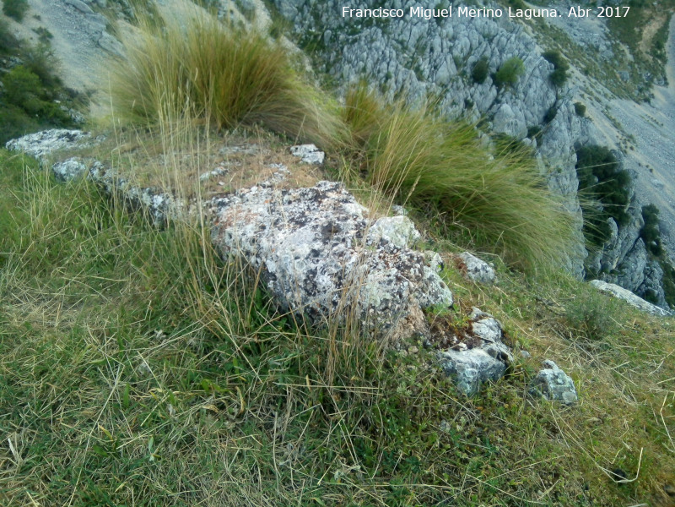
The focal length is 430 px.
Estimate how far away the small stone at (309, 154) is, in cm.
306.8
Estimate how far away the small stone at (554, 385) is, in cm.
185.0
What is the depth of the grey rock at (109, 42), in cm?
415.2
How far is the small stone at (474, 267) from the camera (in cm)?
257.8
